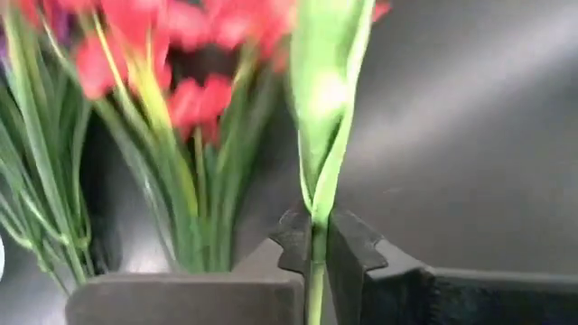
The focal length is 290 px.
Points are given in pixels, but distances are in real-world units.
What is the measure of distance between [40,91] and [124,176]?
1.92 inches

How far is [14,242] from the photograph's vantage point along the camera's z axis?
0.138m

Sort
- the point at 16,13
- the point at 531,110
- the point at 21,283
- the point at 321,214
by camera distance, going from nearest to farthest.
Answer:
the point at 321,214 < the point at 16,13 < the point at 21,283 < the point at 531,110

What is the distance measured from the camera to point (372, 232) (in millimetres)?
78

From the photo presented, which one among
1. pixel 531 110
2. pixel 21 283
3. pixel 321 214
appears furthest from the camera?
pixel 531 110

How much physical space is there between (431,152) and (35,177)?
200mm

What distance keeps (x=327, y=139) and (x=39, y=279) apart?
0.155 m

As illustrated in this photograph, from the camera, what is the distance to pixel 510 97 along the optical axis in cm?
17.4

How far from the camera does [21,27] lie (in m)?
0.115

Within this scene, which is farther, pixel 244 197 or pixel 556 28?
pixel 556 28

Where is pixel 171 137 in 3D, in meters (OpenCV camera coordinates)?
(-0.053, -0.012, 0.129)

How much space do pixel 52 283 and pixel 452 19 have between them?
0.843 feet

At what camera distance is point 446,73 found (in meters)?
0.169

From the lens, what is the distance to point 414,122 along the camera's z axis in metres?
0.167

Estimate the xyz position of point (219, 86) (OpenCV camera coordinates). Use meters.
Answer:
(-0.032, -0.036, 0.133)

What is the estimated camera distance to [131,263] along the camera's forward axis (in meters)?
0.147

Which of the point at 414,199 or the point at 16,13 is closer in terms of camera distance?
the point at 16,13

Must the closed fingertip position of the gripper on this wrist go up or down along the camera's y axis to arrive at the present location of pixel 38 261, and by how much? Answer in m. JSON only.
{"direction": "down", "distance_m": 0.026}

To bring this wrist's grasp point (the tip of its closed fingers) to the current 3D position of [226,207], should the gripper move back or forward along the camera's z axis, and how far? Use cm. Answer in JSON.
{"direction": "forward", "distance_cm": 3.8}

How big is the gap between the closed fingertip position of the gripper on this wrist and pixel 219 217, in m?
0.059

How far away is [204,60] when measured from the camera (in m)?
0.139

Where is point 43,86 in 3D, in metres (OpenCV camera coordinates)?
(-0.104, -0.033, 0.122)

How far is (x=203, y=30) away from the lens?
12.6 centimetres

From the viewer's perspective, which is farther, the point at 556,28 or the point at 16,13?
the point at 556,28

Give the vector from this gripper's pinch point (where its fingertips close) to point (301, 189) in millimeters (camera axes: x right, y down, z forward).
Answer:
(-5, -6, 47)

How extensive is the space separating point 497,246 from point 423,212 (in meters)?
0.053

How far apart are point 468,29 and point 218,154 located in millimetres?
162
